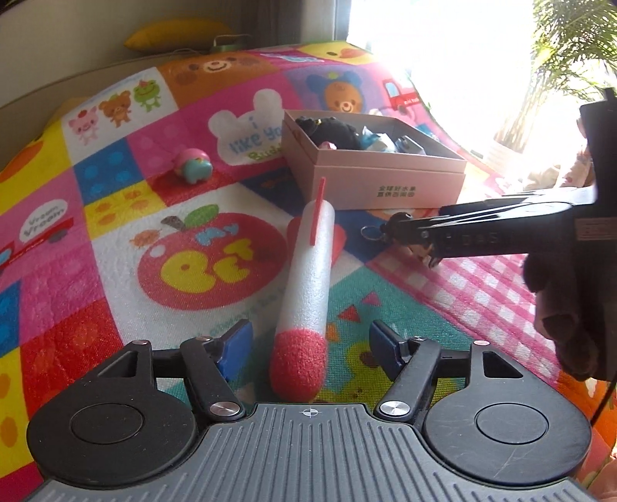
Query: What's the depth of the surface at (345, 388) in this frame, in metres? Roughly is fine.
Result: The surface at (345, 388) sits about 0.16 m away.
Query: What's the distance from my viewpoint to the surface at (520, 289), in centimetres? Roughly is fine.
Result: Looks like 23 cm.
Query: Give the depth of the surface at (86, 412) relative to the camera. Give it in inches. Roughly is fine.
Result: Roughly 2 in.
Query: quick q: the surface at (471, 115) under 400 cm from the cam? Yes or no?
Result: yes
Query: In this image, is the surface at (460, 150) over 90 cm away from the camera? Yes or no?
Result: no
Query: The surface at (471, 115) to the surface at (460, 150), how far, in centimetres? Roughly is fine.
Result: That's roughly 190 cm.
